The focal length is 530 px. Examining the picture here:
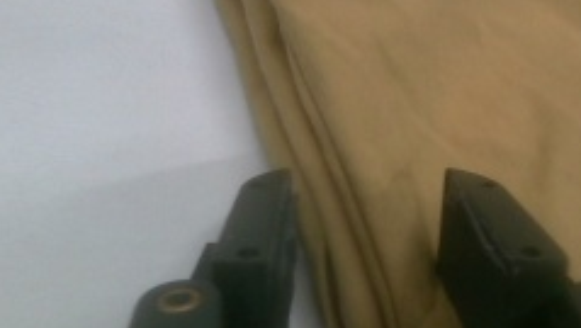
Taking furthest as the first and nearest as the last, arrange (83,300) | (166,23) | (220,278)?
(166,23) > (83,300) > (220,278)

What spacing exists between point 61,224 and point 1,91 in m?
0.03

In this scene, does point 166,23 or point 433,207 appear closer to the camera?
point 433,207

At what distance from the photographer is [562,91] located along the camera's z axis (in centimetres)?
12.6

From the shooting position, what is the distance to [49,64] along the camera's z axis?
0.11 meters

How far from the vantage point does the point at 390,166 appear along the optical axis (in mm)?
95

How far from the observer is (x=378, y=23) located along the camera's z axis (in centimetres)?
10.9

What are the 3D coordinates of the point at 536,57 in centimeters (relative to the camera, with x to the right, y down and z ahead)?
(6.2, -2.7, 13.0)

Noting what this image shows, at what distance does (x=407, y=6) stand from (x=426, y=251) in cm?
5.6

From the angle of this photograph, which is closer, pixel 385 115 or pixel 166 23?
pixel 385 115

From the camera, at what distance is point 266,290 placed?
69 mm

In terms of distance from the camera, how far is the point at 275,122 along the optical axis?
9.9cm

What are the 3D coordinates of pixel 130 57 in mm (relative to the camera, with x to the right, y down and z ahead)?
(-34, -23, 115)

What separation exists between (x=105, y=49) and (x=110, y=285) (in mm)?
50

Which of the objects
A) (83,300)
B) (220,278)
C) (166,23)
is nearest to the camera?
(220,278)

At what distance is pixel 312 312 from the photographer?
9.0 centimetres

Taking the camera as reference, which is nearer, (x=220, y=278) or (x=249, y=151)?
(x=220, y=278)

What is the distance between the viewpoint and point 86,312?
93 mm

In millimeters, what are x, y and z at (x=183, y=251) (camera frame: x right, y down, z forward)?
(-20, 17, 102)

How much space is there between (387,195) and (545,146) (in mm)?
46

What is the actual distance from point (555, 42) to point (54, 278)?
130 mm

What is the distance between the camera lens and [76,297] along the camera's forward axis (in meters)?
0.09
